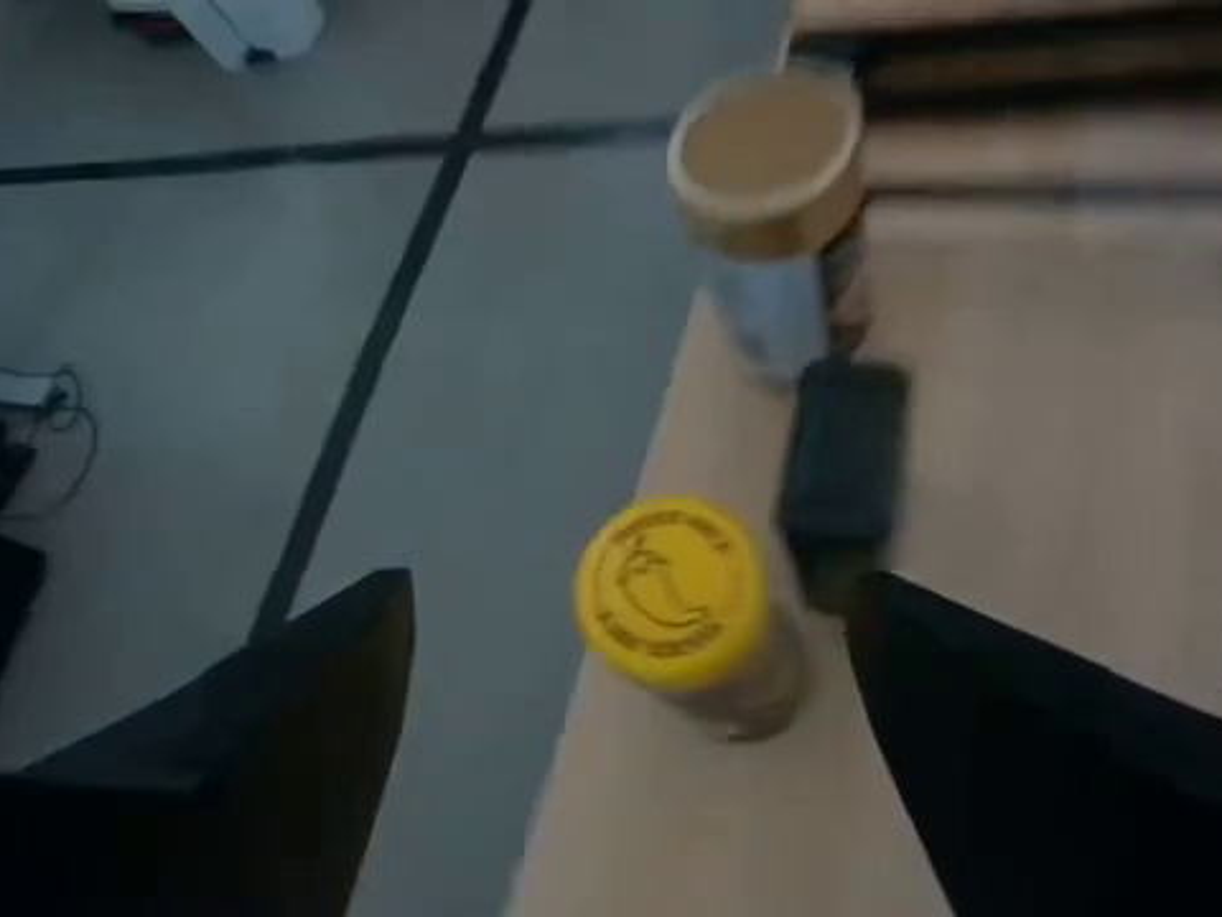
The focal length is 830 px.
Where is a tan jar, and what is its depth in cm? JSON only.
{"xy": [770, 184], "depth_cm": 24.8}
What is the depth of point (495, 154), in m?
1.872
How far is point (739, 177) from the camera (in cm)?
25.1
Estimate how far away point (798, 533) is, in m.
0.225
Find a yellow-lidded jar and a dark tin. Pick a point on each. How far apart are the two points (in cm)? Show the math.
Yellow-lidded jar: pixel (691, 612), depth ≈ 20.0 cm
Dark tin: pixel (846, 464), depth ≈ 22.7 cm
Offset in the image plane ≈ 5.9 cm
Depth offset = 22.7 - 20.0 = 2.7 cm
Distance = √(offset in the image plane² + depth offset²) = √(5.9² + 2.7²) = 6.5 cm
